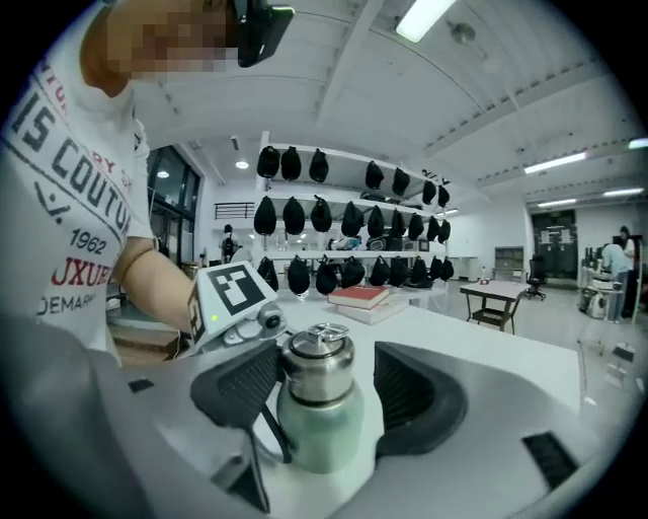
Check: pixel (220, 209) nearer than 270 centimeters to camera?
nope

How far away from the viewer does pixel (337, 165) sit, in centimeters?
123.1 centimeters

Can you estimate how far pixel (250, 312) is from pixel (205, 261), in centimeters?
650.0 centimeters

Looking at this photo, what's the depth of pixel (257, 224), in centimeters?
91.0 centimeters

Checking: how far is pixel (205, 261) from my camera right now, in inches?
193.7 inches

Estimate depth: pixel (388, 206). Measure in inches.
47.8 inches

